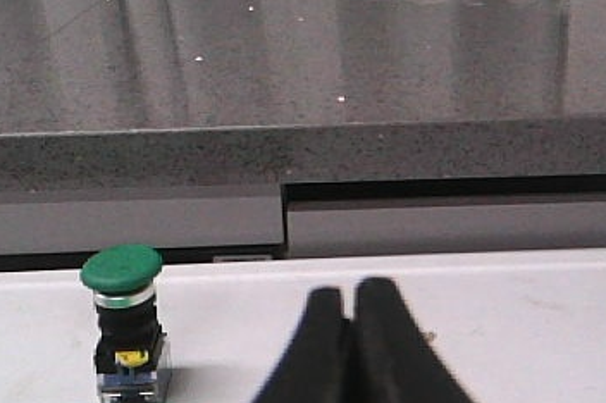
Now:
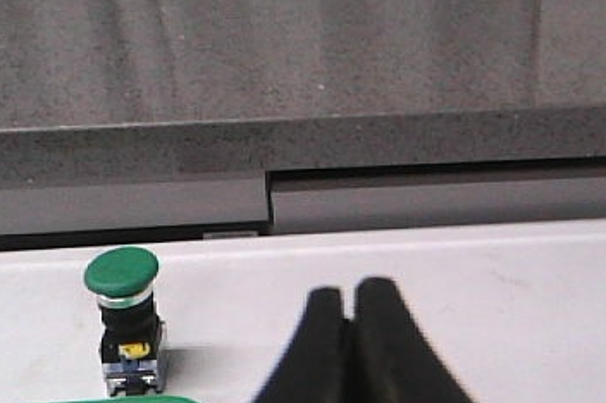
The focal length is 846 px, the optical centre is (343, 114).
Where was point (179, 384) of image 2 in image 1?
[180, 401]
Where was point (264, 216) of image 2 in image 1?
[278, 238]
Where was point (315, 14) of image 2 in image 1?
[336, 41]
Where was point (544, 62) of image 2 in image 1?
[577, 80]
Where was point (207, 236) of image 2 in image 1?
[217, 259]
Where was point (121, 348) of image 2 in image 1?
[118, 356]
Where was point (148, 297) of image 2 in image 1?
[150, 298]
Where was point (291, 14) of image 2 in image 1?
[311, 41]
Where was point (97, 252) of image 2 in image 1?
hidden
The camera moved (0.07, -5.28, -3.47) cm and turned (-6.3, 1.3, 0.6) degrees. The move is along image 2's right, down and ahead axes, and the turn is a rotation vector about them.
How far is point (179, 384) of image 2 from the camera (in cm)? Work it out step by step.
Same point in image 1: (180, 401)
Lens distortion: small
Without the rotation = (180, 401) rotated by (6.3, -1.3, -0.6) degrees = (168, 303)
Parallax in y = 303 - 384 = -81 px
Pixels from centre = 303 - 114 = 189 px
Depth = (focal length * move down - pixels from centre * move ahead) / parallax = (846 * (-5.28) - 189 * (-3.47)) / (-81) = (-4466.88 - (-655.83)) / (-81) = -3811.05 / (-81) = 47.1 cm
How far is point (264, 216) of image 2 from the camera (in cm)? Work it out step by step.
Same point in image 1: (278, 238)
Lens distortion: small
Without the rotation = (278, 238) rotated by (6.3, -1.3, -0.6) degrees = (260, 145)
Parallax in y = 145 - 216 = -71 px
Pixels from centre = 145 - 114 = 31 px
Depth = (focal length * move down - pixels from centre * move ahead) / parallax = (846 * (-5.28) - 31 * (-3.47)) / (-71) = (-4466.88 - (-107.57)) / (-71) = -4359.31 / (-71) = 61.4 cm
